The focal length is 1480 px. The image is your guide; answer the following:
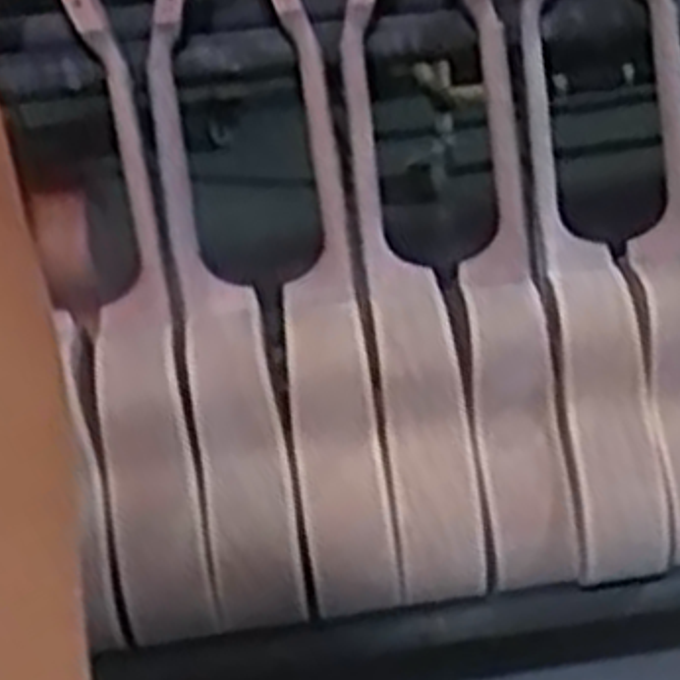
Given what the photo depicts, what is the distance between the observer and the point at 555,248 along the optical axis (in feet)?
4.034

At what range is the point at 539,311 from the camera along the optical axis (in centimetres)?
119.7

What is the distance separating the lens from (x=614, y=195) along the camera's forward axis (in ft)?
4.187

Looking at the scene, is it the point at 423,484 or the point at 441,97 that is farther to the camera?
the point at 441,97

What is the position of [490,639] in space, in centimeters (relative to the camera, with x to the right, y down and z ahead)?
(12.9, 25.9, 126.0)

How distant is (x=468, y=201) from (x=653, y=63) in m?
1.084

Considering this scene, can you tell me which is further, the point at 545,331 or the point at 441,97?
the point at 441,97

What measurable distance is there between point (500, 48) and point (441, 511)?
0.378 m

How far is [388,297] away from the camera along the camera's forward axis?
3.969ft

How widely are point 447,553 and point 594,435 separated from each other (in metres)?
0.154

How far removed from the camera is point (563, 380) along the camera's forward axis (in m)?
1.190

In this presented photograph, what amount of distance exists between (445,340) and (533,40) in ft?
0.833

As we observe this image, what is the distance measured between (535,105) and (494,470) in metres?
0.306

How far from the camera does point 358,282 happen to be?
1.214 metres

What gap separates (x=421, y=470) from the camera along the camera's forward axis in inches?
46.75

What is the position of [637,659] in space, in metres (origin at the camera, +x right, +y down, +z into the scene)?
(0.297, 0.319, 1.444)

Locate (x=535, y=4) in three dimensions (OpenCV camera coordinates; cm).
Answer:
(15.8, -26.8, 120.6)

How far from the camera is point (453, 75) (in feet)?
7.797

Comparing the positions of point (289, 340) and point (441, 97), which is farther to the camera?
point (441, 97)

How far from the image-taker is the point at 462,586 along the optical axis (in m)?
1.187

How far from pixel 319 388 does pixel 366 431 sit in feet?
0.176
